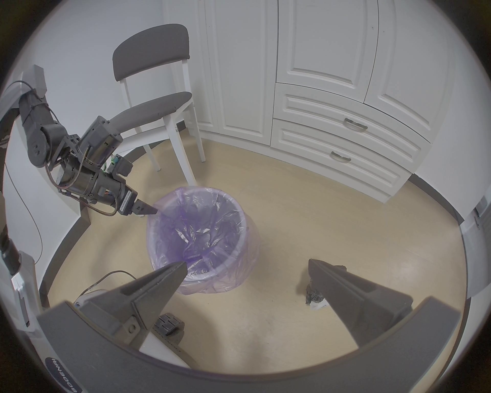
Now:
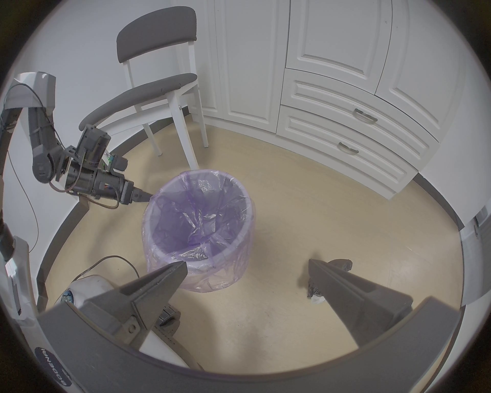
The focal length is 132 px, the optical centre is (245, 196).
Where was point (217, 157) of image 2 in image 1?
[214, 171]
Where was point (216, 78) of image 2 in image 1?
[211, 94]
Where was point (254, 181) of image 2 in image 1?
[251, 193]
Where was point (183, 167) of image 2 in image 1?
[181, 182]
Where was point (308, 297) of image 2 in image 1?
[307, 304]
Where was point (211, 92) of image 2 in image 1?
[206, 107]
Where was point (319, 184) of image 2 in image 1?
[314, 193]
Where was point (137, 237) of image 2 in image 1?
[139, 251]
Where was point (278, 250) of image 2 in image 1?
[275, 260]
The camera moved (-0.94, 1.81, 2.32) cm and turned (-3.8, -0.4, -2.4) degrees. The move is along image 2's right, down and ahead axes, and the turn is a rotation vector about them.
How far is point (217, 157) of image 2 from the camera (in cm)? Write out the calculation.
Match in image 1: (214, 171)
Lens distortion: small
With the camera's turn undone = (214, 171) rotated by (3.8, 0.4, 2.4) degrees = (216, 161)
Disparity in y = 161 − 157 = 4 px, too small to triangulate
Depth ≈ 73.4 cm
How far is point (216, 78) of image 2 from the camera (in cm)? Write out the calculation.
Match in image 1: (211, 94)
Lens distortion: too large to triangulate
Depth ≈ 63.1 cm
